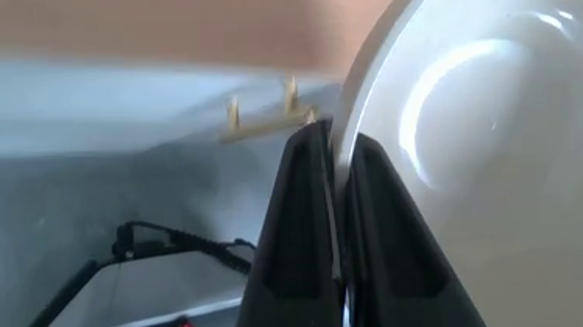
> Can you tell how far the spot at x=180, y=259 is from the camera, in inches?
Around 29.3 in.
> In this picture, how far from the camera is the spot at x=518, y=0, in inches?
Around 5.8 in.
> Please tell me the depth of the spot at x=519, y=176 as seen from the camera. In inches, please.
Around 6.9 in.
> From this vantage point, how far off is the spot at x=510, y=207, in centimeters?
Around 17.7 cm.
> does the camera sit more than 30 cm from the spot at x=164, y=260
Yes.
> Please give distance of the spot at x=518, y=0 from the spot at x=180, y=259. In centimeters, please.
Around 66.5 cm.
